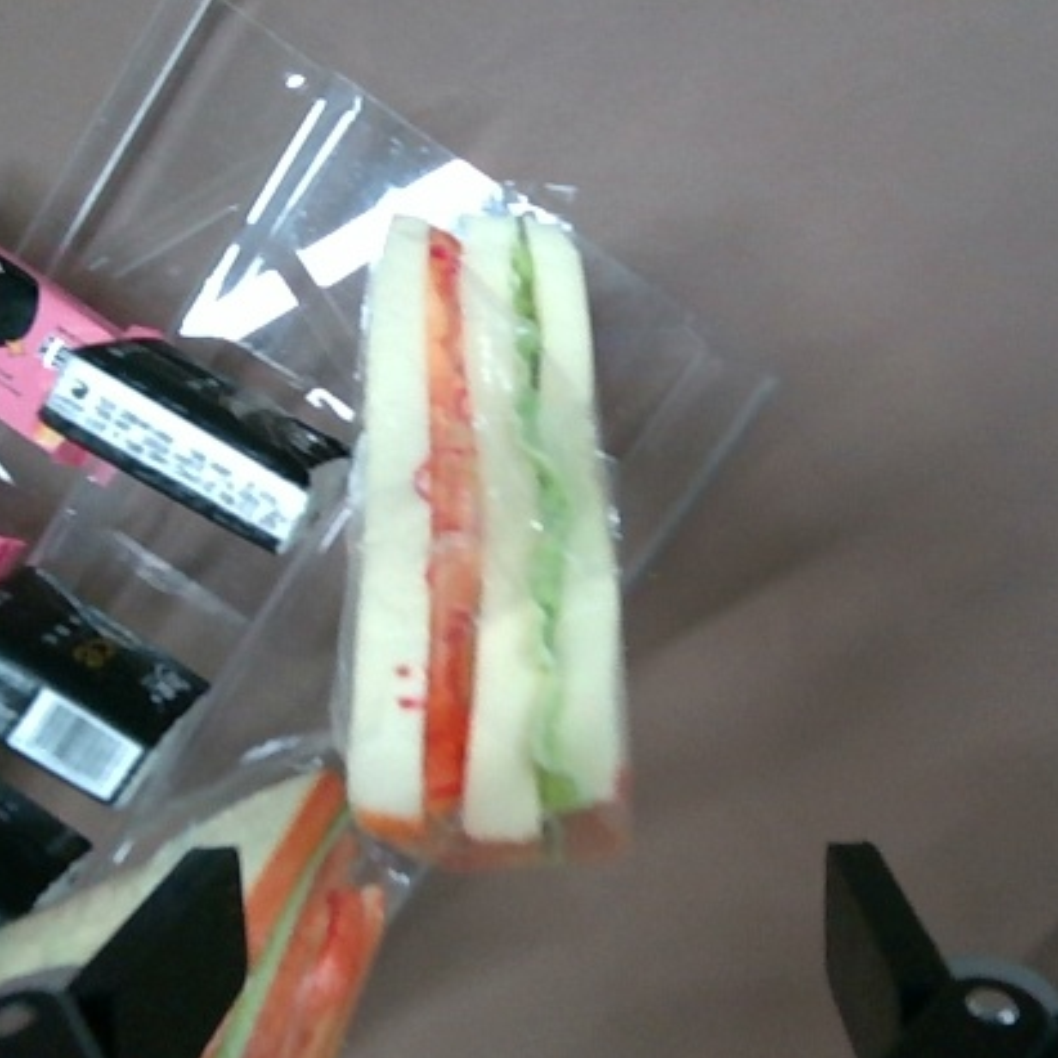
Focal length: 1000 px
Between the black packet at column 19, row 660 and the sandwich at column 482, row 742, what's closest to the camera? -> the sandwich
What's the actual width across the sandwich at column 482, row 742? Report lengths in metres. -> 0.050 m
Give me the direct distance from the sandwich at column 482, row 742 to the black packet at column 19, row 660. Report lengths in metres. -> 0.184 m
